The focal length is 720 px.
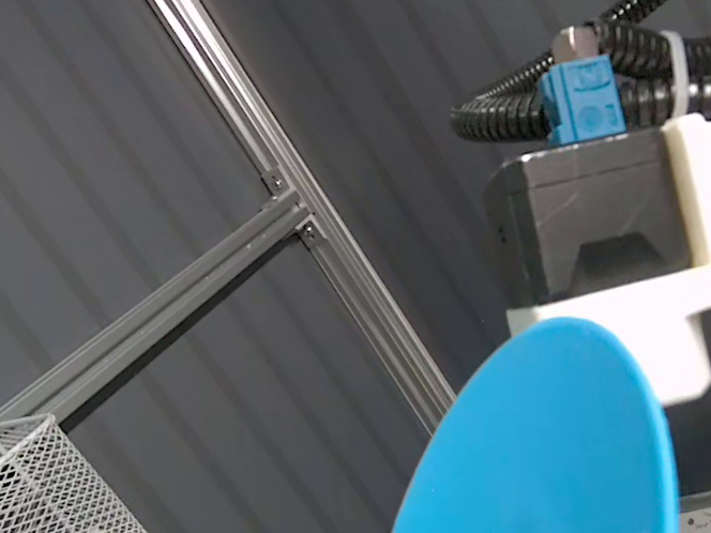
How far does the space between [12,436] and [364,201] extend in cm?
39.5

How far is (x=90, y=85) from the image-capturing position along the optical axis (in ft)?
2.311

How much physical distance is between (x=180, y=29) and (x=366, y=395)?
41.5 cm

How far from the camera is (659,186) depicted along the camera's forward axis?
0.117 m

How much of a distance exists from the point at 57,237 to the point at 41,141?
79 millimetres

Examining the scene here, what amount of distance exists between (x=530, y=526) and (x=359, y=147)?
69.7 cm

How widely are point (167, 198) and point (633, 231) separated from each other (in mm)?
648

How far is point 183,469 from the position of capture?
65.0cm

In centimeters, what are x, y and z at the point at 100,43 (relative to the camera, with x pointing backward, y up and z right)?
(-72.6, 19.8, -23.0)

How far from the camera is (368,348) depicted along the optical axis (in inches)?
33.55

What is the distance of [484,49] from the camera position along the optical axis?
0.648 metres

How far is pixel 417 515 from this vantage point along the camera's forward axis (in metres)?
0.120

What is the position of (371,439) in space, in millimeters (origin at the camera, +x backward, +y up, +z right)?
(-807, -176, 26)

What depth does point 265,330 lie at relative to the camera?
0.756m

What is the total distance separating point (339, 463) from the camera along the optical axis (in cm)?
76.8

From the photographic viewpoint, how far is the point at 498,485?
0.335ft

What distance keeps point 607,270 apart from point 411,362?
0.749 metres

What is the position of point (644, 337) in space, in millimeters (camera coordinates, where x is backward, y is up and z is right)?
(-111, -11, 47)
